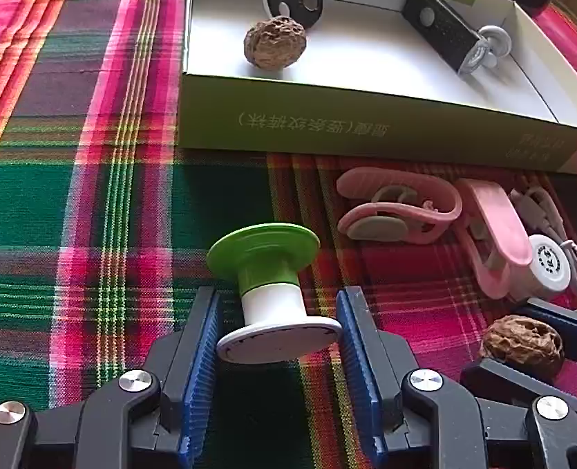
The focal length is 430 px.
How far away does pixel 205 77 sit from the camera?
0.428 feet

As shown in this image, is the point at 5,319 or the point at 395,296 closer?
the point at 5,319

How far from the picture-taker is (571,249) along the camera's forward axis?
166 mm

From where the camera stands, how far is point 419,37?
0.829ft

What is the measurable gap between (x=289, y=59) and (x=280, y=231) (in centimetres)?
10.6

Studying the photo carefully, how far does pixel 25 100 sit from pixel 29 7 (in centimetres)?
9.0

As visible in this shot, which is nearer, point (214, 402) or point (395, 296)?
point (214, 402)

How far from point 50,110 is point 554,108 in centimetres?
30.0

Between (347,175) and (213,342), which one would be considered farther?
(347,175)

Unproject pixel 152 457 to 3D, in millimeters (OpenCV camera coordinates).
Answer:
(-25, 42, 69)

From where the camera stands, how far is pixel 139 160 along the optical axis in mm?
156

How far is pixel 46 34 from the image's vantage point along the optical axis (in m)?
0.184

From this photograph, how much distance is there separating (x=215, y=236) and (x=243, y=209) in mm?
16

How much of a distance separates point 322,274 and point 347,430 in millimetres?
54

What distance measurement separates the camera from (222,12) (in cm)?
21.8

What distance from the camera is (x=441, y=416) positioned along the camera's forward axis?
0.071 meters

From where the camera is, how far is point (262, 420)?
11.8 cm

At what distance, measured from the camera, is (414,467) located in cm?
7.1

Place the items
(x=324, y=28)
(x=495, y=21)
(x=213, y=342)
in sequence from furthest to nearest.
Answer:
(x=495, y=21) → (x=324, y=28) → (x=213, y=342)

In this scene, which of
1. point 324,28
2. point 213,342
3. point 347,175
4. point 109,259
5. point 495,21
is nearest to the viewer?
point 213,342

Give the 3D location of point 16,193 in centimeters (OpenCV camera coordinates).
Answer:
(-10.2, -1.3, 13.6)

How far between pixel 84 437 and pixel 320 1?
24.3 cm

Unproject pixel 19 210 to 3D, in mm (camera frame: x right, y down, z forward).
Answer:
(-97, -6, 133)
